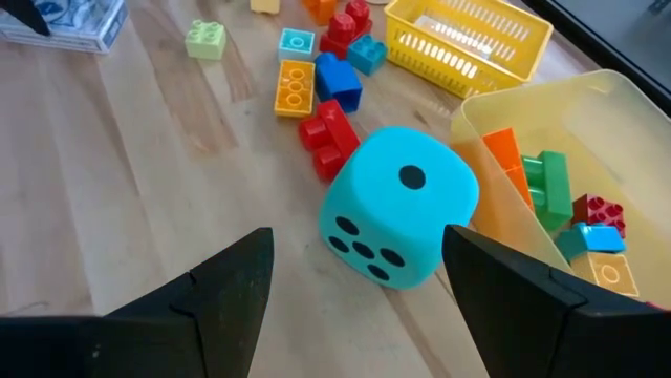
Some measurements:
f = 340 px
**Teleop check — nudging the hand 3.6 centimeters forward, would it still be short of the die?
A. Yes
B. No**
A. Yes

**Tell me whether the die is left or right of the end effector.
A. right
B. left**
A. right

